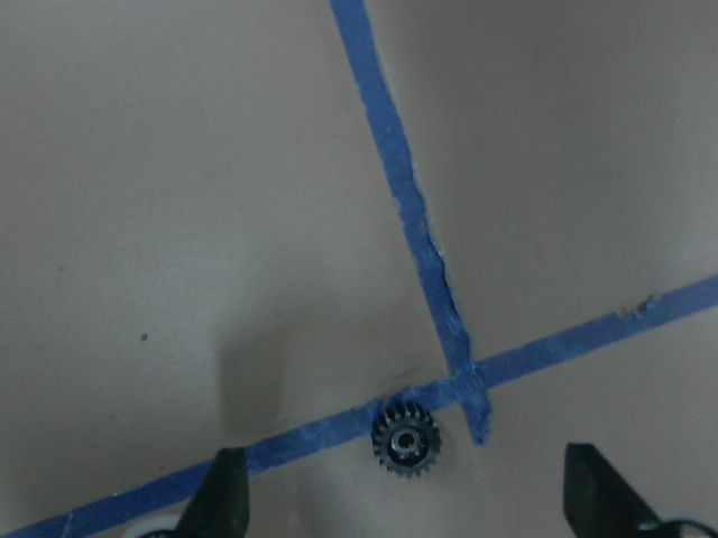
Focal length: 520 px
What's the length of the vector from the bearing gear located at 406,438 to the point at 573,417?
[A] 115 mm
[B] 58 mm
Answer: B
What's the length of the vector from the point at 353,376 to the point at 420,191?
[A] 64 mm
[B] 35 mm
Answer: A
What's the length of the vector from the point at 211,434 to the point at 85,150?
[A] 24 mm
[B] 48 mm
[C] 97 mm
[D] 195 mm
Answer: C
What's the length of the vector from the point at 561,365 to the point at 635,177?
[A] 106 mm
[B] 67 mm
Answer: B
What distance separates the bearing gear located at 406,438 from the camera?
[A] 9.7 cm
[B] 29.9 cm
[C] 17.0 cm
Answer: C
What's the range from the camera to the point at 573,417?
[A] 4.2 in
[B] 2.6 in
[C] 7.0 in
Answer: C
